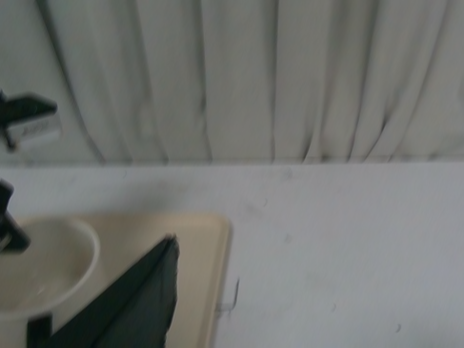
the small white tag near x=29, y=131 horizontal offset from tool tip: Left: 221 millimetres
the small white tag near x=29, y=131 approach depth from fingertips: 201 millimetres
